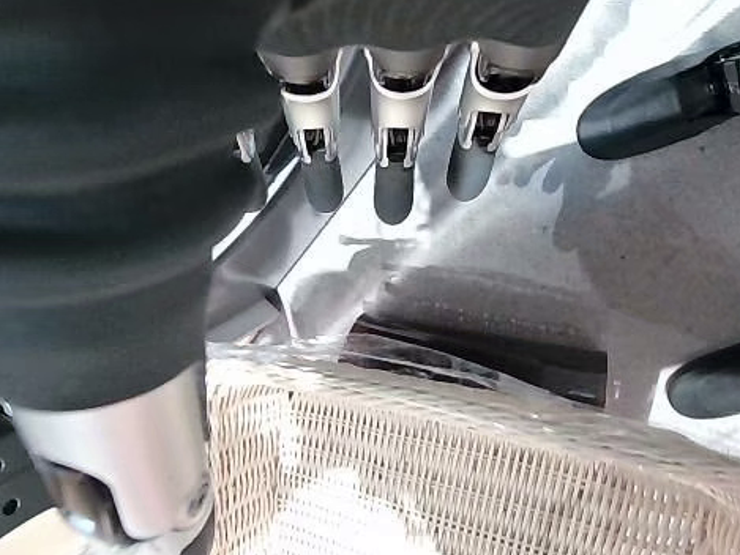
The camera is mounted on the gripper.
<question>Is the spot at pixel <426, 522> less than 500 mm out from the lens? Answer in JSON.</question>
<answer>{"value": true}</answer>
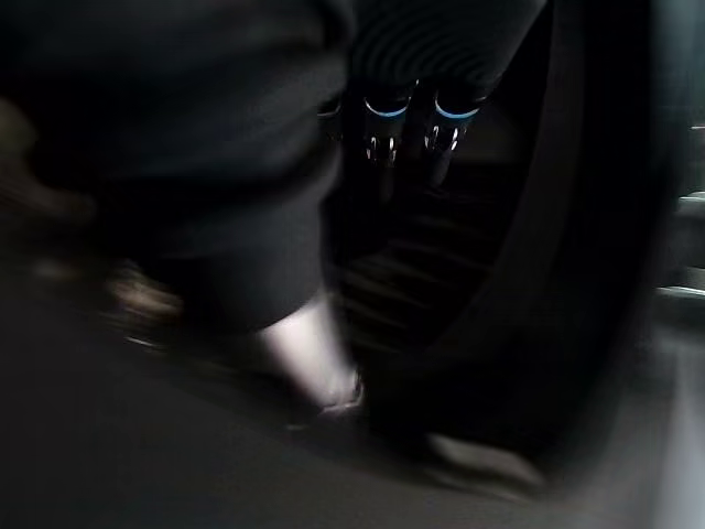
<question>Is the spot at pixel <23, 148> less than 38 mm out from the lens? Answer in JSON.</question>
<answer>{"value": false}</answer>
